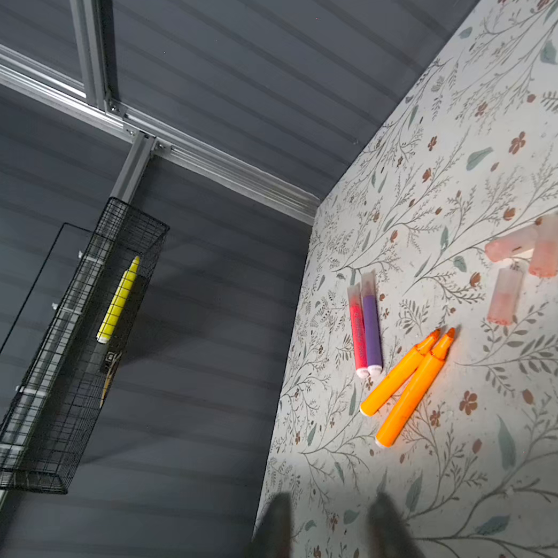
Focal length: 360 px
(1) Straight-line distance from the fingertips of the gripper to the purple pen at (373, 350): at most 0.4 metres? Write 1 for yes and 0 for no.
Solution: 1
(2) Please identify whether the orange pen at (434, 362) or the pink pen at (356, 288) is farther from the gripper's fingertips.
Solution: pink pen
